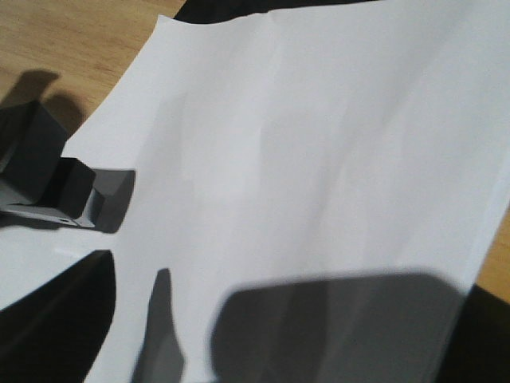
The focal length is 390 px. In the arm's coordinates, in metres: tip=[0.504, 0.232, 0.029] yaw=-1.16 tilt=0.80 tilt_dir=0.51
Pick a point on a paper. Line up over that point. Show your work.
Paper: at (305, 145)
Going straight down, the gripper lands at: (260, 287)
Error right in the image ≈ 0.019 m
Error up in the image ≈ 0.059 m
Image right, in the arm's axes = (cos(yaw), sin(yaw)) = (cos(-1.16), sin(-1.16)) = (0.399, -0.917)
Image up, in the arm's axes = (-sin(yaw), cos(yaw)) = (0.917, 0.399)
Move = error right × image right + error up × image up = 0.019 × (0.399, -0.917) + 0.059 × (0.917, 0.399) = (0.062, 0.006) m
New position = tip + move = (0.504, 0.232) + (0.062, 0.006) = (0.566, 0.238) m
Length of the move = √(0.062² + 0.006²) = 0.062 m
Lined up before moving (within 0.02 m)? 0.062 ≥ 0.02, so no
